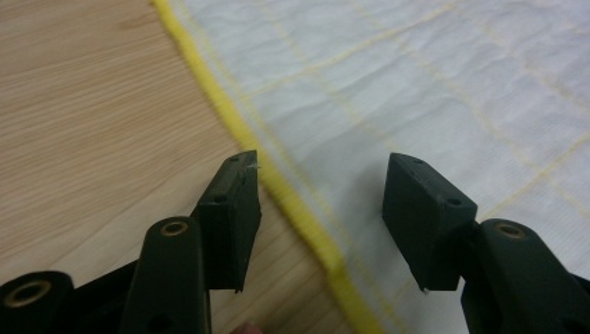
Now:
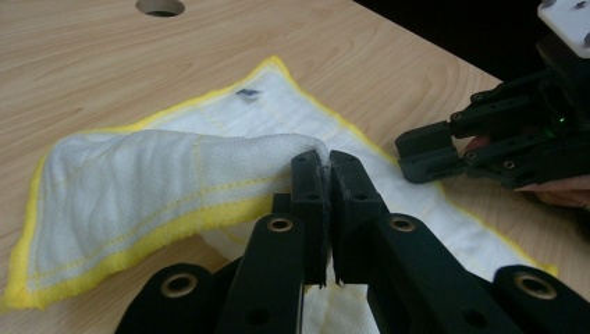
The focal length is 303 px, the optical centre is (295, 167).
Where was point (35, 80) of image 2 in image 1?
out of view
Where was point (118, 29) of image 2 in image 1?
out of view
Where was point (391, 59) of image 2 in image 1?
out of view
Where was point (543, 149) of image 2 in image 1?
out of view
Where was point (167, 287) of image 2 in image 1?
on the gripper
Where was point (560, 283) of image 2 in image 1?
on the gripper
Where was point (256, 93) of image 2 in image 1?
out of view
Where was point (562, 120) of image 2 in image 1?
out of view
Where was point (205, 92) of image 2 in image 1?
out of view
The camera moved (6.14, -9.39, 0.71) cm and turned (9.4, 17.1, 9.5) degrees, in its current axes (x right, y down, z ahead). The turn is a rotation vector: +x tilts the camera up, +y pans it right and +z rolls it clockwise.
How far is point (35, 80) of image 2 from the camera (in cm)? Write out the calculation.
Same point in image 1: out of view, so can't triangulate
Estimated depth: about 22.6 cm
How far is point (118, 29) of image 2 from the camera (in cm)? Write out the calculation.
Same point in image 1: out of view, so can't triangulate
Estimated depth: about 28.6 cm
